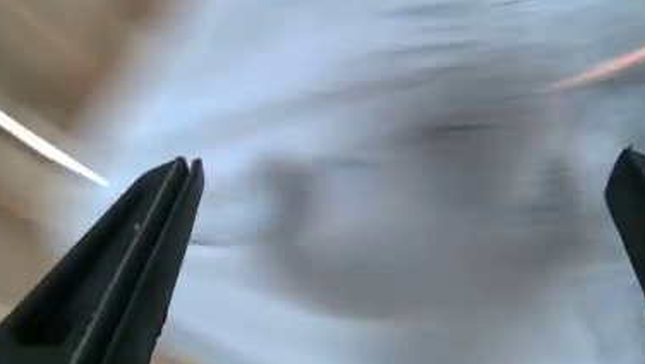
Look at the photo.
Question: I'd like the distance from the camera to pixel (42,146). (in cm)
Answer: approx. 81 centimetres

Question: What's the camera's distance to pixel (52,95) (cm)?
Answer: approx. 78 centimetres

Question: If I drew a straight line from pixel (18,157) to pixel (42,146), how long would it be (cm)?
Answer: approx. 3 centimetres

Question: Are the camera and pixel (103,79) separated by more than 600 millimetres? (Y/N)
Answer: Y

